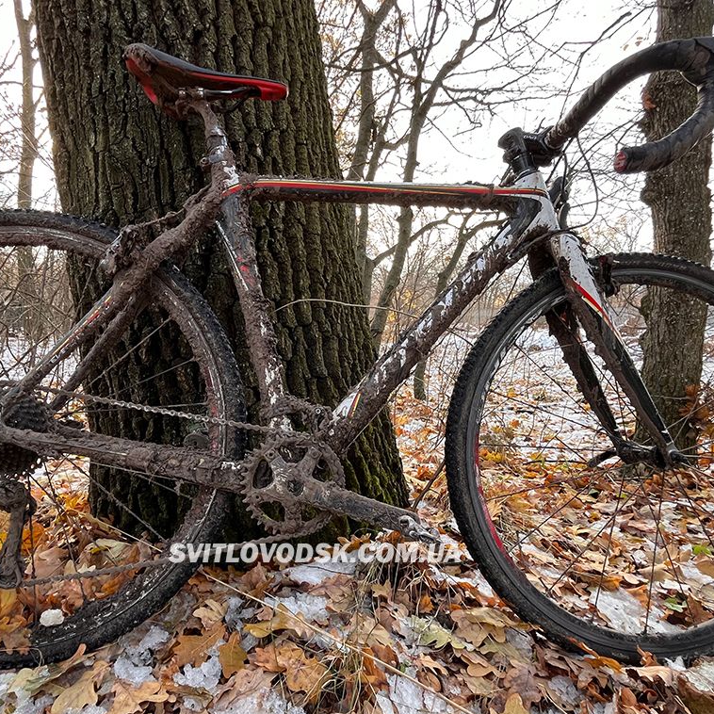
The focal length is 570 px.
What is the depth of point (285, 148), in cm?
101.1
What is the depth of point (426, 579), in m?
0.945
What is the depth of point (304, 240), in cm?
103.2
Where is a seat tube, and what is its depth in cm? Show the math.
Pixel: (244, 271)
Opposite edges: (205, 102), (280, 425)
Apparent size = √((280 - 205)² + (425 - 102)²) = 332 px
True size ≈ 51.3 cm
Distance from the camera = focal length × true size / apparent size = 570 × 51.3 / 332 = 88.1 cm
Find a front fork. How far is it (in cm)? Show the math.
Pixel: (609, 353)
Opposite edges: (548, 207), (657, 464)
Apparent size = √((657 - 548)² + (464 - 207)²) = 279 px
True size ≈ 44.8 cm
Distance from the camera = focal length × true size / apparent size = 570 × 44.8 / 279 = 91.5 cm
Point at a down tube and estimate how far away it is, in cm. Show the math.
Pixel: (430, 328)
Opposite edges: (328, 441), (547, 199)
Apparent size = √((547 - 328)² + (441 - 199)²) = 326 px
True size ≈ 51.4 cm
Distance from the camera = focal length × true size / apparent size = 570 × 51.4 / 326 = 89.9 cm
